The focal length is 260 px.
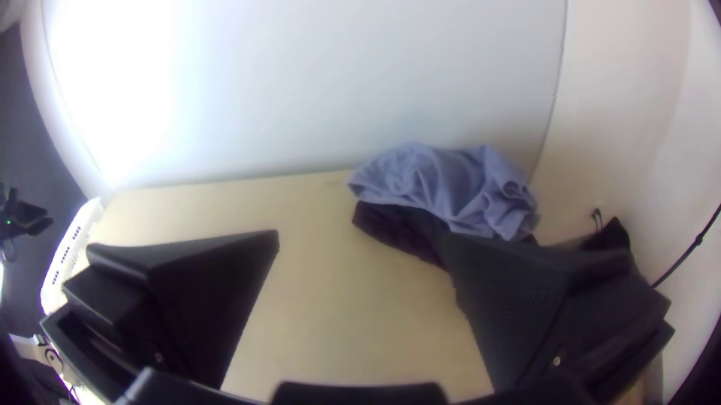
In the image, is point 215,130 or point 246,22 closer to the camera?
point 246,22

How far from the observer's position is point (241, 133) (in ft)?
2.127

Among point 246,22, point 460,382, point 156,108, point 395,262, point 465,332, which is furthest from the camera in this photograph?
point 156,108

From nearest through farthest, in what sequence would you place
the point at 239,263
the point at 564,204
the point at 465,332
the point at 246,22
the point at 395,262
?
the point at 239,263 → the point at 465,332 → the point at 395,262 → the point at 246,22 → the point at 564,204

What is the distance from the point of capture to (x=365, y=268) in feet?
1.272

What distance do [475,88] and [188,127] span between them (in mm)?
795

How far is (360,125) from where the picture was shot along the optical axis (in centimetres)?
63.8

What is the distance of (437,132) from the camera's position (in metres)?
0.648

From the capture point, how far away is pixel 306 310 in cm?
34.0

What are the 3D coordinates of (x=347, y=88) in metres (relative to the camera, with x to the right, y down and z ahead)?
(-0.032, -0.194, 0.574)

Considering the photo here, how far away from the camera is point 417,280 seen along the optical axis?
359 millimetres

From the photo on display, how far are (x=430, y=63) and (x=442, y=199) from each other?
36.2 centimetres

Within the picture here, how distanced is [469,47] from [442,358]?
0.596 m

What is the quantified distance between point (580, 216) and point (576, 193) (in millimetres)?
231

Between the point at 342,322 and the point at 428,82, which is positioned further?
the point at 428,82

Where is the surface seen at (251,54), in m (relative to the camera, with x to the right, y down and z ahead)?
(-0.253, -0.272, 0.512)

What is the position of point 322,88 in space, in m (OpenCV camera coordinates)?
(-0.090, -0.196, 0.574)

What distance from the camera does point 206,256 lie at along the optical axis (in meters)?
0.061

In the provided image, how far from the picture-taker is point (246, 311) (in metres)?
0.079

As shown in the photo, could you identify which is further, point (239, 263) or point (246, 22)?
point (246, 22)

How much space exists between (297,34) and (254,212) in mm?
393

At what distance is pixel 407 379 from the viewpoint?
247mm

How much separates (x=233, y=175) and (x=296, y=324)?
1.848ft
